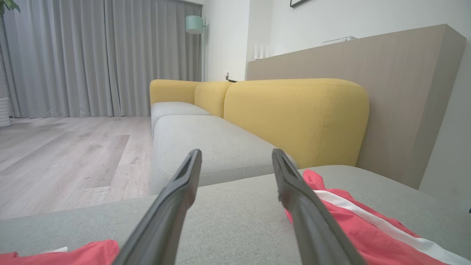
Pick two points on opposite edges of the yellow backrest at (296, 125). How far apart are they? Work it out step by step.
Actual size ~ 44.3 cm
Opposite edges: (295, 79), (297, 164)
Apparent size = sqrt((297 - 295)**2 + (164 - 79)**2) = 85 px
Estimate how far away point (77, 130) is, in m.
2.107
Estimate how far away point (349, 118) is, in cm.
76.4
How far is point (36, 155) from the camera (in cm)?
137.4
